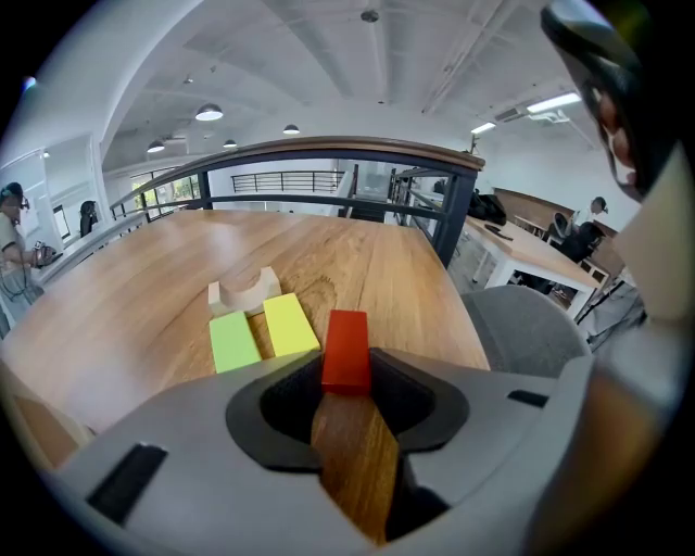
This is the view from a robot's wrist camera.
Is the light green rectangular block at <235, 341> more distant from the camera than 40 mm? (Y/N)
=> Y
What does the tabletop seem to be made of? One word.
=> Wood
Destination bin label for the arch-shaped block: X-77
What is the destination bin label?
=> The destination bin label is X-77.
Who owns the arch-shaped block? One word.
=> Unknown
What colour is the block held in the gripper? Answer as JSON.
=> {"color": "red"}
